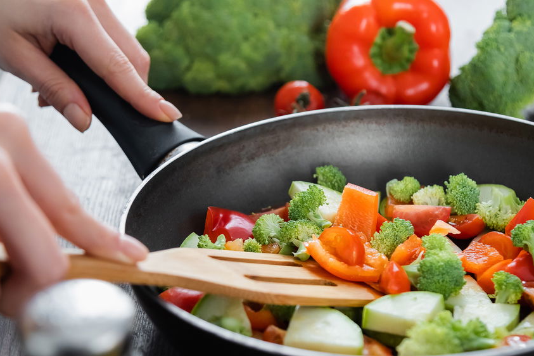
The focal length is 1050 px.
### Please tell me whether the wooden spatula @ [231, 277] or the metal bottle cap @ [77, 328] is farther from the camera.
The wooden spatula

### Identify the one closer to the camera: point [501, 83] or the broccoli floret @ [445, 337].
The broccoli floret @ [445, 337]

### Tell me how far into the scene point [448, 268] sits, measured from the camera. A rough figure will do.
54 cm

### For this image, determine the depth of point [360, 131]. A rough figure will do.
68 cm

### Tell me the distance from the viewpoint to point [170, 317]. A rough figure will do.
46 cm

